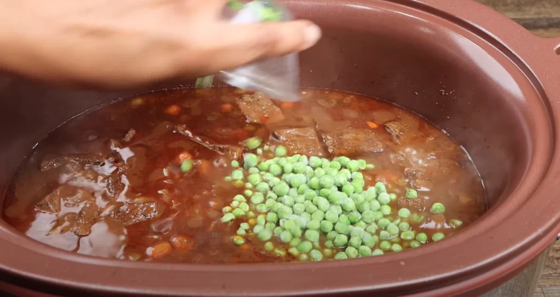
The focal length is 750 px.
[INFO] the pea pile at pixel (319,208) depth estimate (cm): 44.5
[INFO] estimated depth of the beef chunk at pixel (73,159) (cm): 47.6
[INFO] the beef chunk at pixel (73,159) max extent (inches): 1.6
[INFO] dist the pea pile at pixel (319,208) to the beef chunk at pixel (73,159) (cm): 16.0
